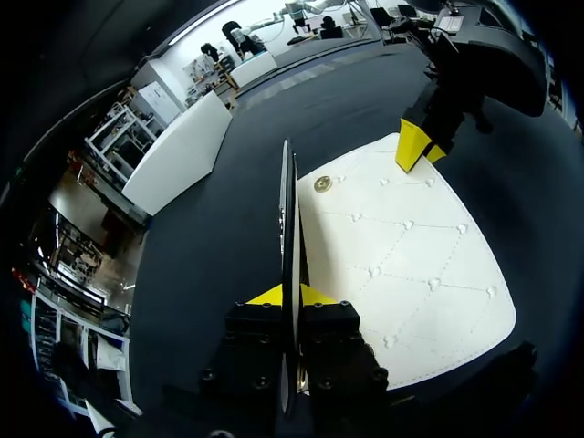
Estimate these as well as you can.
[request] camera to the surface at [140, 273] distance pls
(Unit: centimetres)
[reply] 38.7 cm
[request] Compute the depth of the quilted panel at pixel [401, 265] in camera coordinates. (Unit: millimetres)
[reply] 116 mm
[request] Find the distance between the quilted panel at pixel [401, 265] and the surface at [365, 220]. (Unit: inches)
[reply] 1.9 in
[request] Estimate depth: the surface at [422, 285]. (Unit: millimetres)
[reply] 100 mm
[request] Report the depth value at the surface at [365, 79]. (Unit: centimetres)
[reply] 40.4 cm
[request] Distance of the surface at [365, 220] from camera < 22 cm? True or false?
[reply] true
